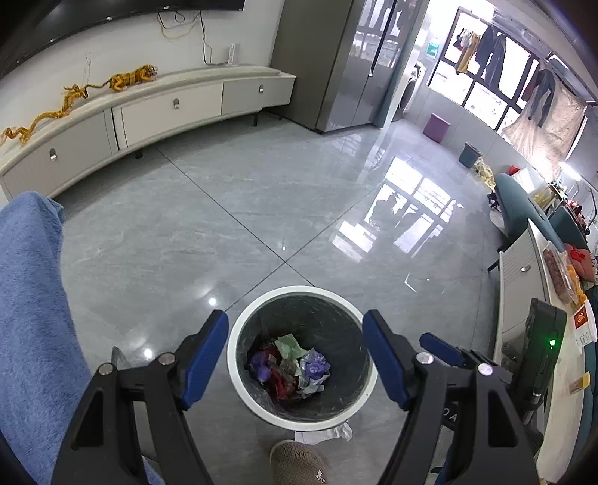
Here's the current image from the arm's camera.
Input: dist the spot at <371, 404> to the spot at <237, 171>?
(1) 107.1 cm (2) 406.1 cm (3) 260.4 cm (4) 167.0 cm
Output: (1) 107.1 cm
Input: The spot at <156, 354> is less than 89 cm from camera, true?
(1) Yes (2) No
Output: (1) Yes
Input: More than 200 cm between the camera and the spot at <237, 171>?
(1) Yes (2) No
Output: (2) No
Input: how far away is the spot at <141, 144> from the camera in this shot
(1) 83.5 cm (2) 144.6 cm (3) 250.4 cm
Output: (1) 83.5 cm
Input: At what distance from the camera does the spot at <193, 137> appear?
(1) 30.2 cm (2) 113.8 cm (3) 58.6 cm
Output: (2) 113.8 cm
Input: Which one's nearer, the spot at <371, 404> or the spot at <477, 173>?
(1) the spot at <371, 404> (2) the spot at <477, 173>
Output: (1) the spot at <371, 404>
